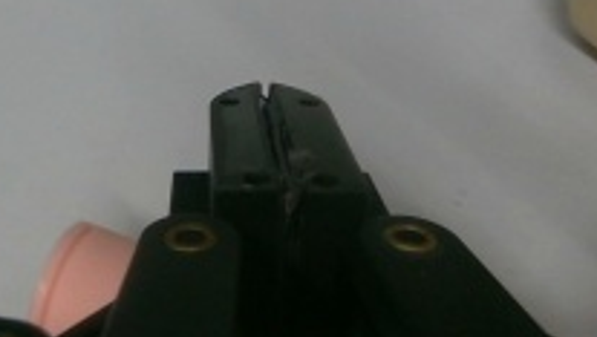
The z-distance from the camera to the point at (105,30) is 18 cm.
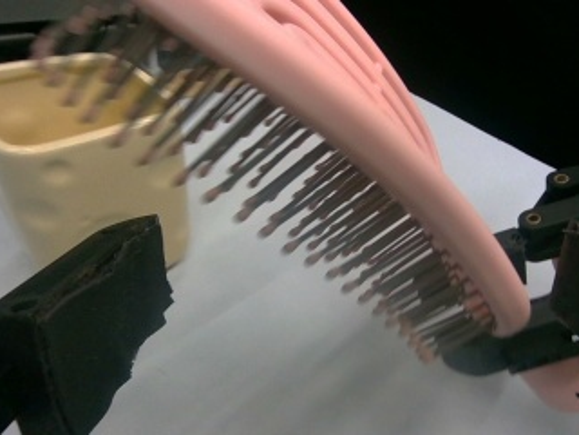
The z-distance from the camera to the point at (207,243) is 28 cm.
